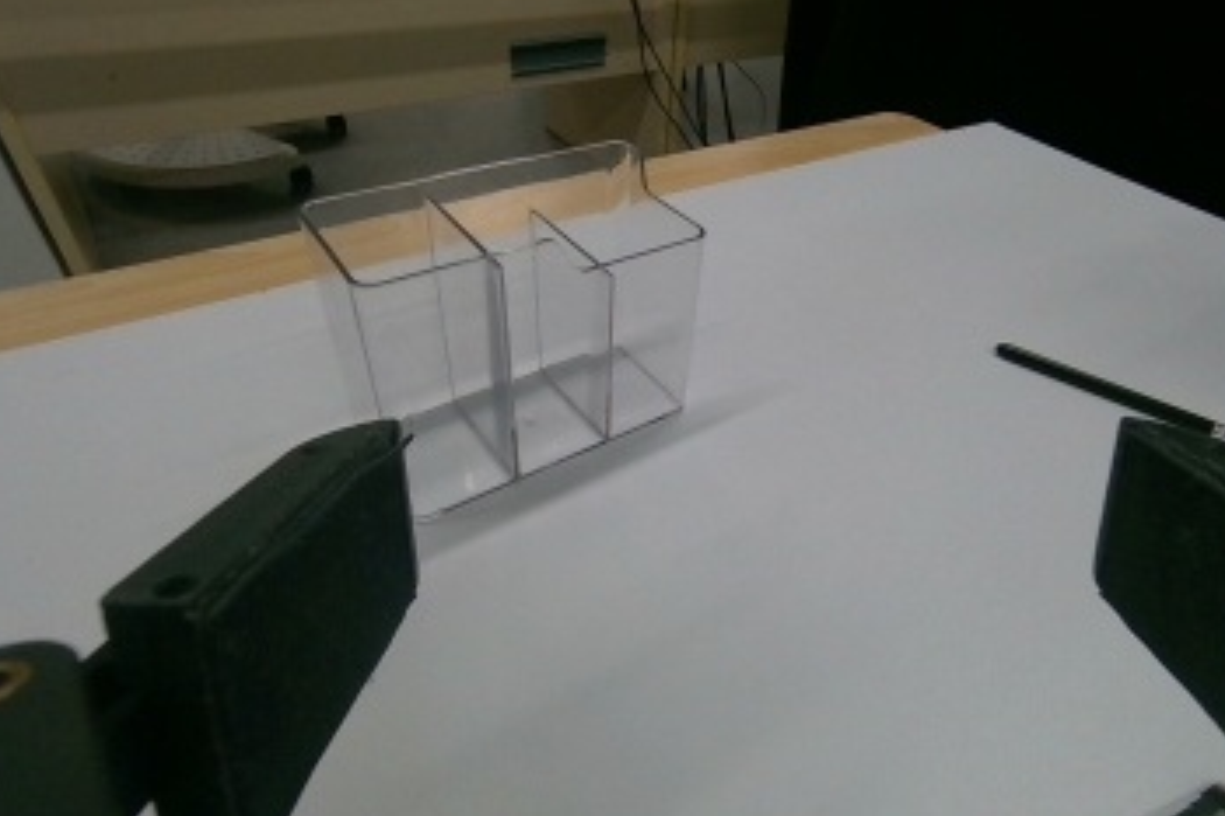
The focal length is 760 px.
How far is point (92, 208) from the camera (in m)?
1.644
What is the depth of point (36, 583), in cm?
24.5
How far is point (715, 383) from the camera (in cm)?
35.3
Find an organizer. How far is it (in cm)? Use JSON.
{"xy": [512, 267], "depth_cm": 23.8}
